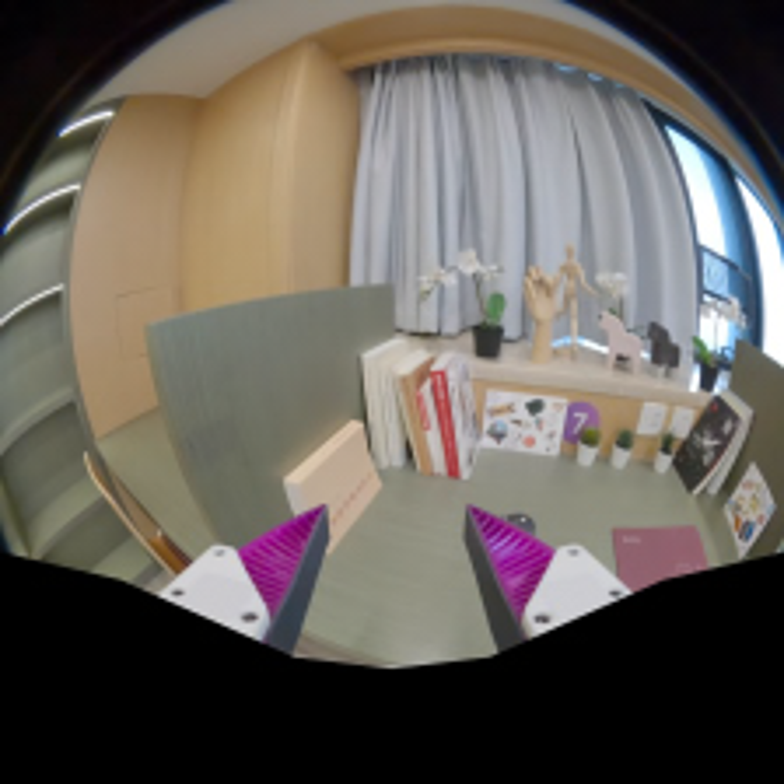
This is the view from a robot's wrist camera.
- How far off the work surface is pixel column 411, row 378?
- about 22.6 centimetres
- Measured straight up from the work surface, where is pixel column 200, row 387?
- about 32.6 centimetres
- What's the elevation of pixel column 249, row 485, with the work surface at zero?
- about 17.4 centimetres
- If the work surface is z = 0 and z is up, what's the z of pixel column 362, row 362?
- about 25.5 centimetres
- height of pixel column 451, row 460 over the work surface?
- about 4.6 centimetres
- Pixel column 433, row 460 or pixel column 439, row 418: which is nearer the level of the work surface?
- pixel column 433, row 460
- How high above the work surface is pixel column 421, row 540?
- about 0.0 centimetres
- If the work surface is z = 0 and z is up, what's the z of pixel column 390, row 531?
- about 0.0 centimetres
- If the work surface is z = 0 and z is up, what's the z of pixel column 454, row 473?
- about 1.6 centimetres
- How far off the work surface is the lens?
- about 41.4 centimetres
